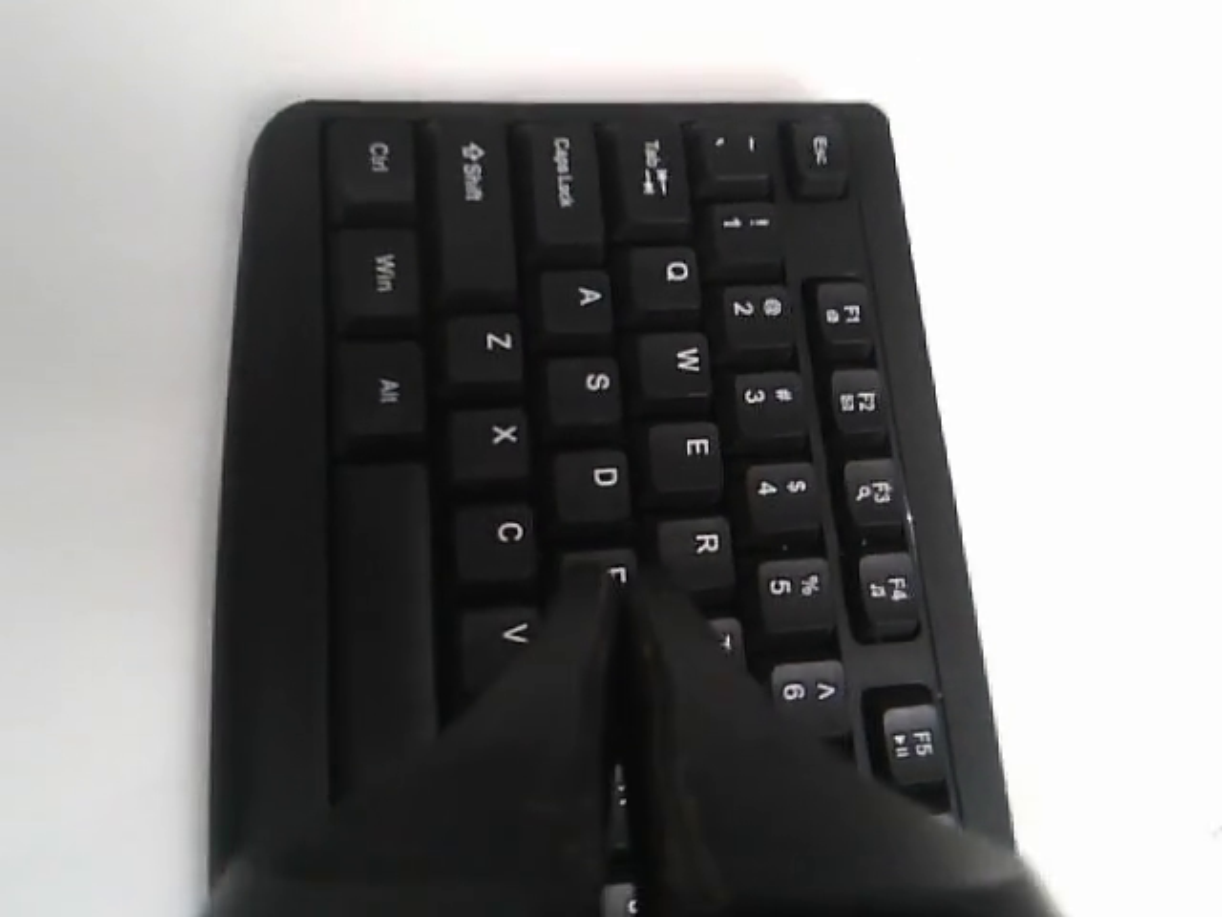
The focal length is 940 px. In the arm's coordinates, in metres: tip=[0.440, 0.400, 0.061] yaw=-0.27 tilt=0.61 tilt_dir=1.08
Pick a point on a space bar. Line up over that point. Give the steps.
Space bar: pixel (384, 686)
Where the gripper would land: (552, 669)
Offset right in the image ≈ -0.031 m
Offset up in the image ≈ -0.002 m
Image right, in the arm's axes = (cos(yaw), sin(yaw)) = (cos(-0.27), sin(-0.27)) = (0.964, -0.267)
Image up, in the arm's axes = (-sin(yaw), cos(yaw)) = (0.267, 0.964)
Move = offset right * image right + offset up * image up = -0.031 * (0.964, -0.267) + (-0.002) * (0.267, 0.964) = (-0.030, 0.006) m
Target = tip + move = (0.440, 0.400) + (-0.030, 0.006) = (0.410, 0.406) m
Distance to move = sqrt((-0.030)^2 + 0.006^2) = 0.031 m
Lined up already (within 0.02 m)? 0.031 >= 0.02, so no
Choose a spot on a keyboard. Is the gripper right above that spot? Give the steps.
Keyboard: pixel (545, 339)
Where the gripper would land: (552, 669)
Offset right in the image ≈ -0.006 m
Offset up in the image ≈ 0.064 m
Image right, in the arm's axes = (cos(yaw), sin(yaw)) = (cos(-0.27), sin(-0.27)) = (0.964, -0.267)
Image up, in the arm's axes = (-sin(yaw), cos(yaw)) = (0.267, 0.964)
Move = offset right * image right + offset up * image up = -0.006 * (0.964, -0.267) + 0.064 * (0.267, 0.964) = (0.011, 0.063) m
Target = tip + move = (0.440, 0.400) + (0.011, 0.063) = (0.451, 0.463) m
Distance to move = sqrt(0.011^2 + 0.063^2) = 0.064 m
Lined up (within 0.02 m)? 0.064 >= 0.02, so no
